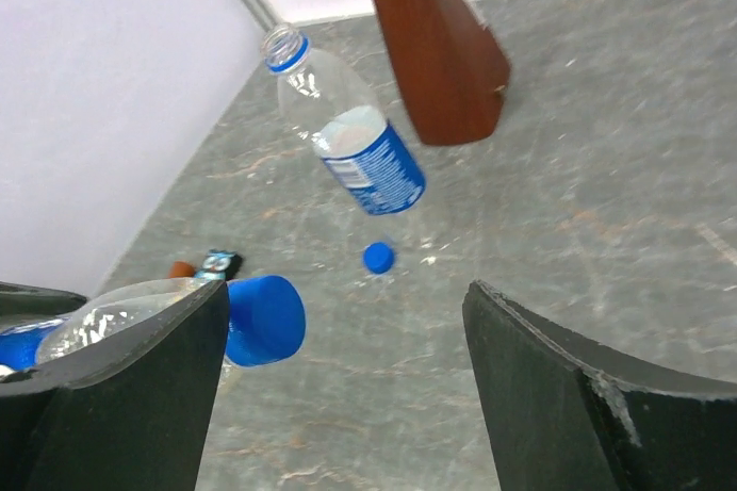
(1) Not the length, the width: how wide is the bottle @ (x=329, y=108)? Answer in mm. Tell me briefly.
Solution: 58mm, roughly.
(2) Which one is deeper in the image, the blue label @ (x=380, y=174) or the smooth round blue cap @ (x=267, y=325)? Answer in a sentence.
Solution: That's the blue label.
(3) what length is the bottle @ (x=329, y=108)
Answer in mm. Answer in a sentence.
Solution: It's 170mm long.
